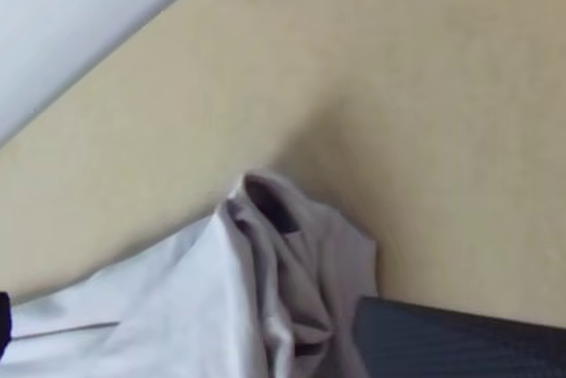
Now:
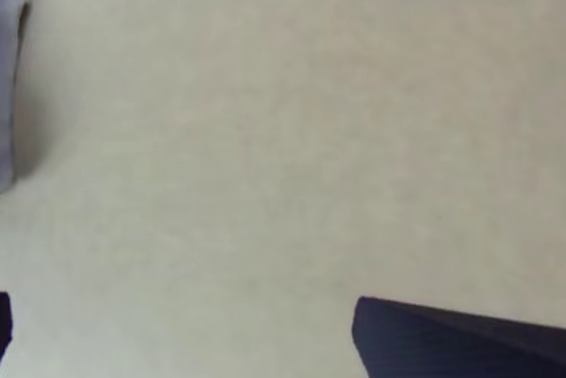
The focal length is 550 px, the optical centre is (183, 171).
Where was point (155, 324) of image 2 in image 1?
out of view
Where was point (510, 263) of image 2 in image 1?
out of view
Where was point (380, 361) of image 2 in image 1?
on the gripper
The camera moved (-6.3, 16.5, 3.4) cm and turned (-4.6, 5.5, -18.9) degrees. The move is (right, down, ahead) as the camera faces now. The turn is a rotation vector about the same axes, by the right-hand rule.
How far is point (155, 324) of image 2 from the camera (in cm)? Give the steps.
Same point in image 1: out of view, so can't triangulate
Estimated depth ~ 26.2 cm
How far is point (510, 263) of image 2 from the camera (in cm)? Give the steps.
Same point in image 1: out of view, so can't triangulate
Estimated depth ~ 19.1 cm
